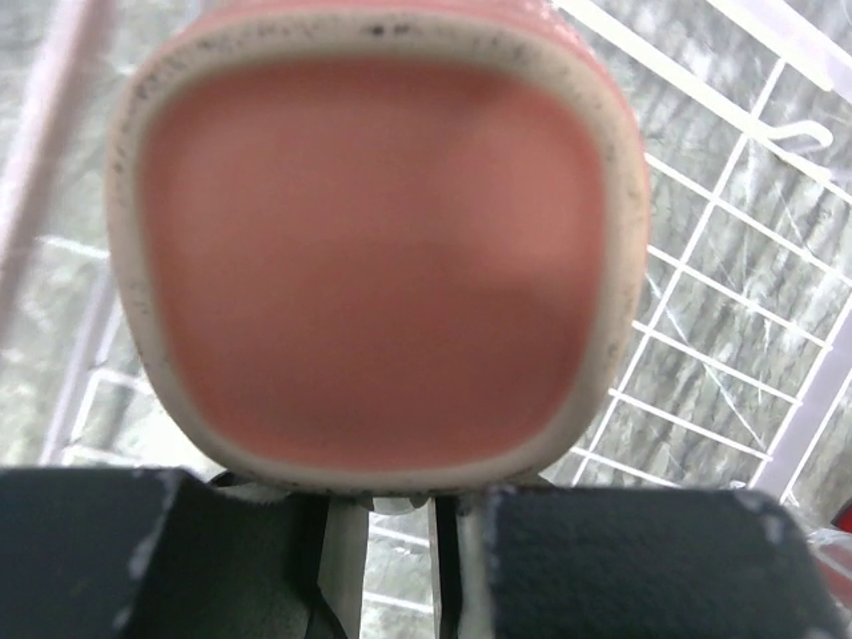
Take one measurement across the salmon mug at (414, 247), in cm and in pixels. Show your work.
Physical span ≈ 6.7 cm
Endpoints: (111, 247), (644, 247)
Span in the image = 644 − 111 = 533 px
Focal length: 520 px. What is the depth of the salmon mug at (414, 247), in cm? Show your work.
Distance from the camera = focal length × physical span / span in the image = 520 × 6.7 / 533 = 6.5 cm
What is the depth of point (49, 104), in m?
0.173
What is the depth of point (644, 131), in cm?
22.0
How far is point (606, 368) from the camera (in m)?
0.070
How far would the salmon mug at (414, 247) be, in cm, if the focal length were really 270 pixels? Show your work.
Distance from the camera = focal length × physical span / span in the image = 270 × 6.7 / 533 = 3.4 cm
